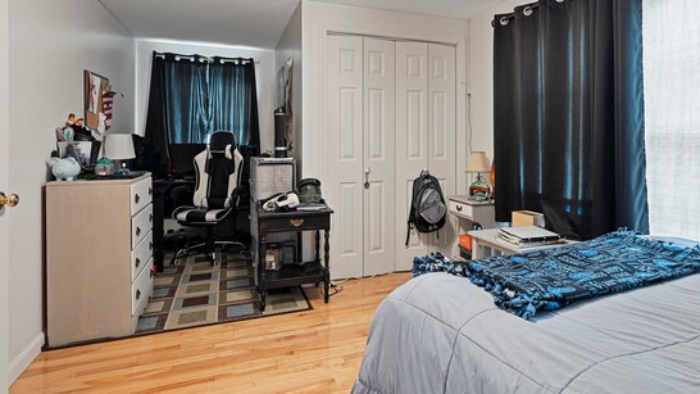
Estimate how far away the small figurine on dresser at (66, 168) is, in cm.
255.5
